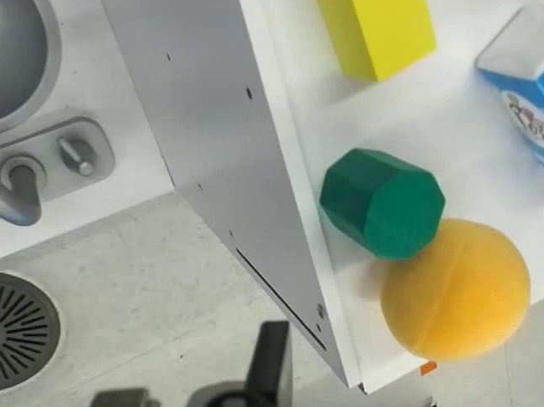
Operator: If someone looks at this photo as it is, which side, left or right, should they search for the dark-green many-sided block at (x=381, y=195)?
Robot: right
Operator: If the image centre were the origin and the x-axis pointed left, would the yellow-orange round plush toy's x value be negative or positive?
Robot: negative
